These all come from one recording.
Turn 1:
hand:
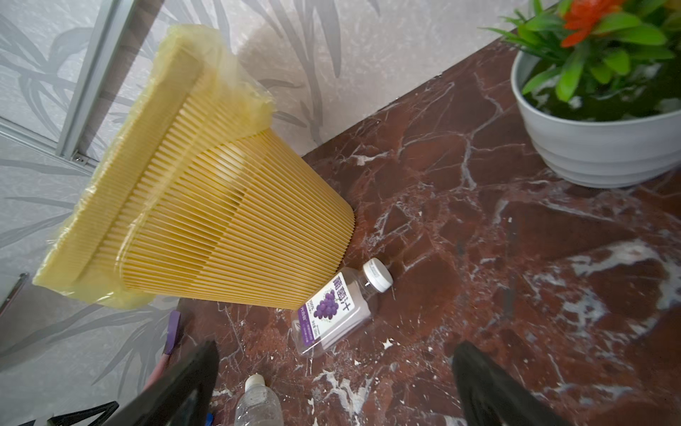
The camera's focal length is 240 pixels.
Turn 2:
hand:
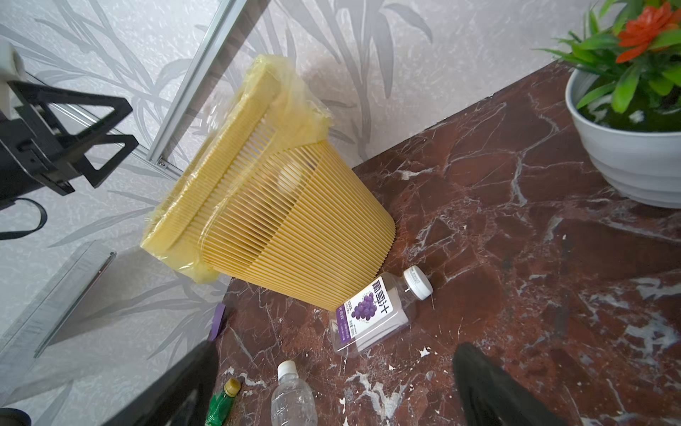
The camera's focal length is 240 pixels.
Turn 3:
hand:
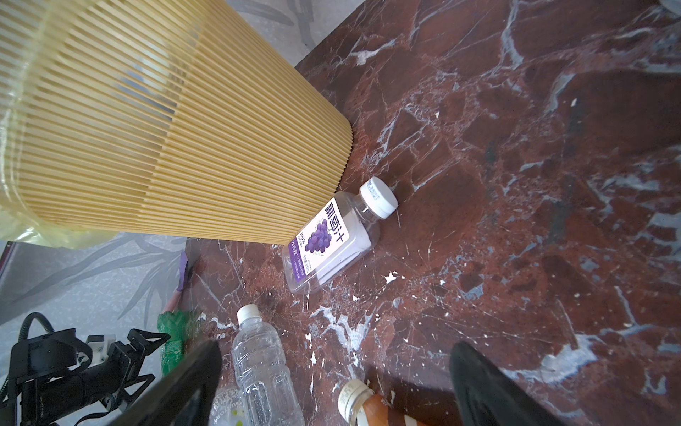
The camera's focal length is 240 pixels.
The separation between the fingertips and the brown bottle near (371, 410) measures 15.2 cm.
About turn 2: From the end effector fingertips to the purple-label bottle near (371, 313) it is 25.2 cm.
